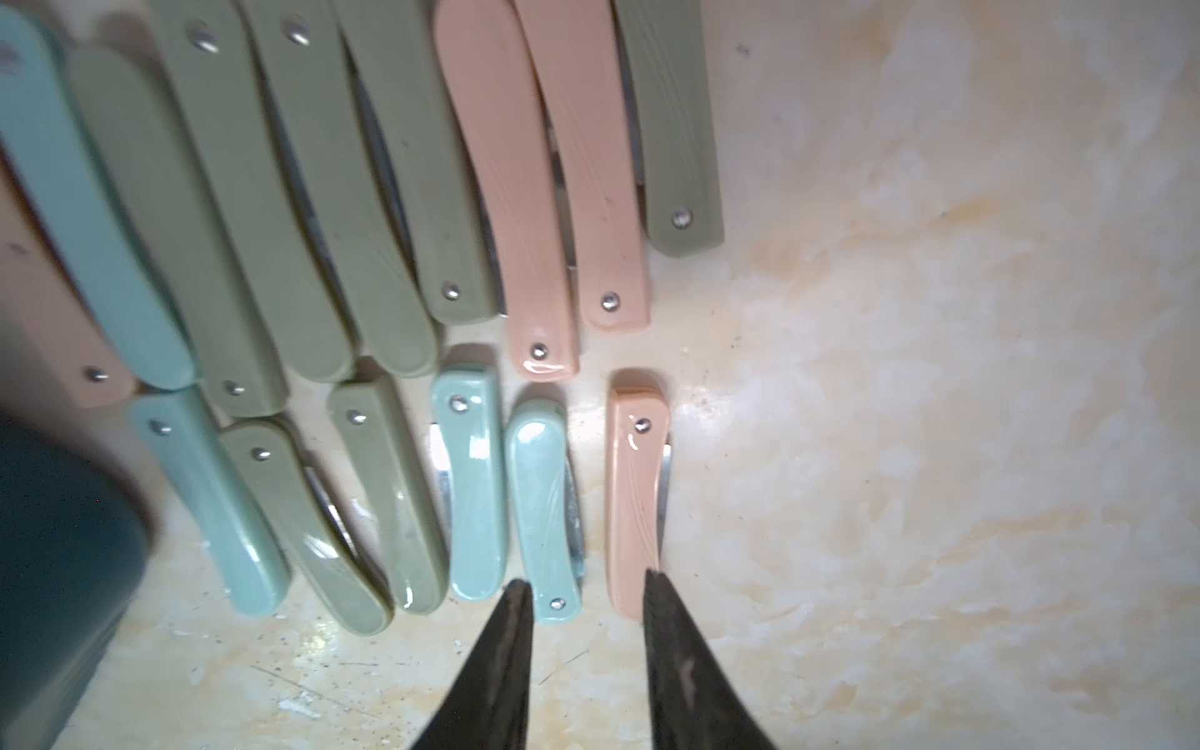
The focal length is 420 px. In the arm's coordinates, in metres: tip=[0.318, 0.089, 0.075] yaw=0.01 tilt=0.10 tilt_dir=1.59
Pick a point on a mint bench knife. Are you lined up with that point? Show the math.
Mint bench knife: at (540, 507)
Where the gripper would land: (593, 442)
Gap right in the picture ≈ -0.020 m
Gap up in the picture ≈ -0.023 m
Picture right, in the arm's axes = (cos(yaw), sin(yaw)) = (cos(0.01), sin(0.01)) = (1.000, 0.010)
Picture up, in the arm's axes = (-sin(yaw), cos(yaw)) = (-0.010, 1.000)
Move = gap right × picture right + gap up × picture up = -0.020 × (1.000, 0.010) + (-0.023) × (-0.010, 1.000) = (-0.020, -0.023) m
New position = tip + move = (0.318, 0.089) + (-0.020, -0.023) = (0.298, 0.066) m
Length of the move = √((-0.020)² + (-0.023)²) = 0.030 m
Lined up (within 0.02 m)? 0.030 ≥ 0.02, so no
